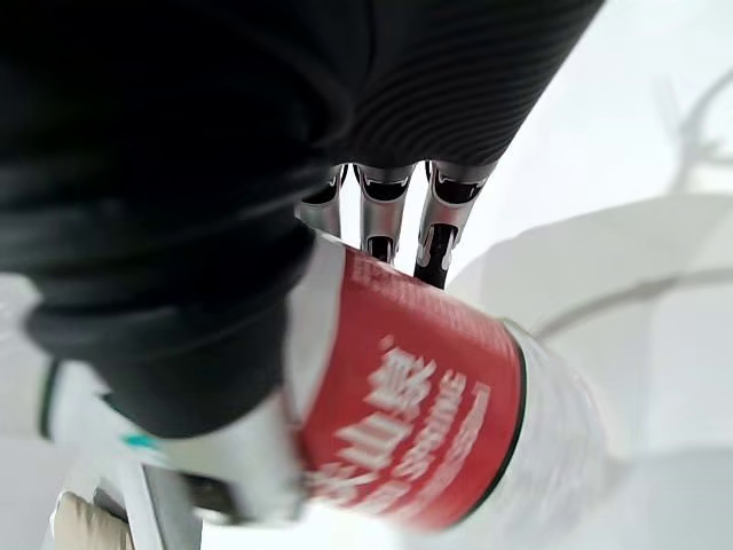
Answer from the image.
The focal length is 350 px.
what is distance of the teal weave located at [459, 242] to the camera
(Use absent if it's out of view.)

absent

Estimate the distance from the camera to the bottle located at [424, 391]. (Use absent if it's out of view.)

I'd say 8 centimetres.

